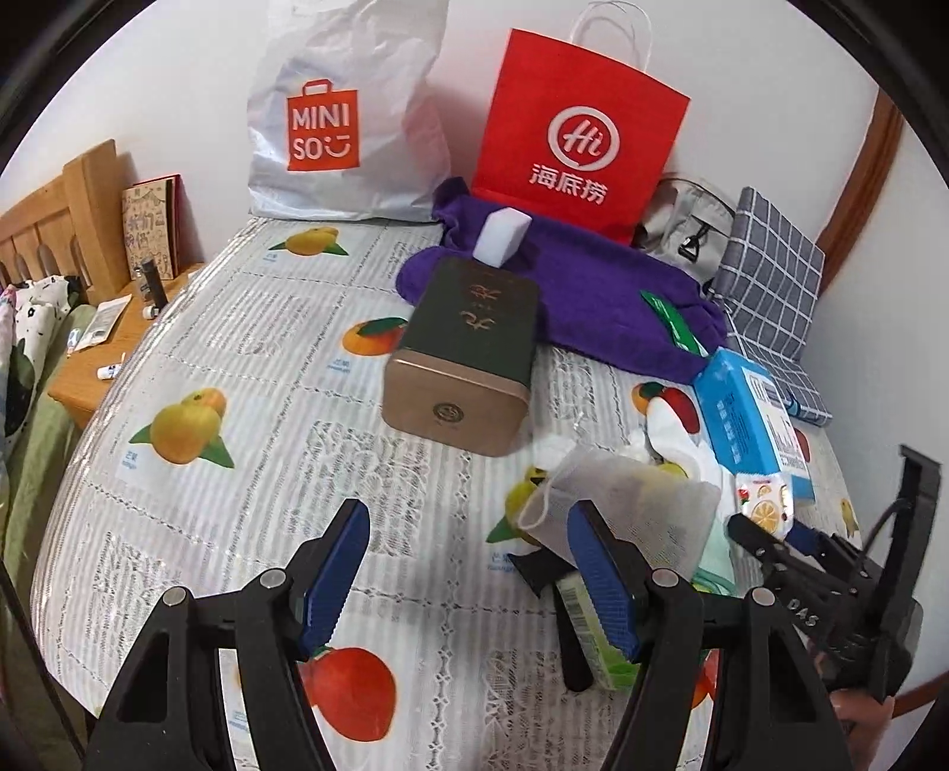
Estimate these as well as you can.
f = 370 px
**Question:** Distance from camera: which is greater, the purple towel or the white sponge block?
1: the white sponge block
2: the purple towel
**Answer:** 2

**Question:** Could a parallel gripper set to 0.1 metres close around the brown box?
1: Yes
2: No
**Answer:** 1

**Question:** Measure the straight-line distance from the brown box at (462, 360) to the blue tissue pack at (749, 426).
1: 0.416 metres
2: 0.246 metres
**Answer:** 2

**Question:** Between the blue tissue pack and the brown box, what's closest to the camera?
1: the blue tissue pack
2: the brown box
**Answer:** 2

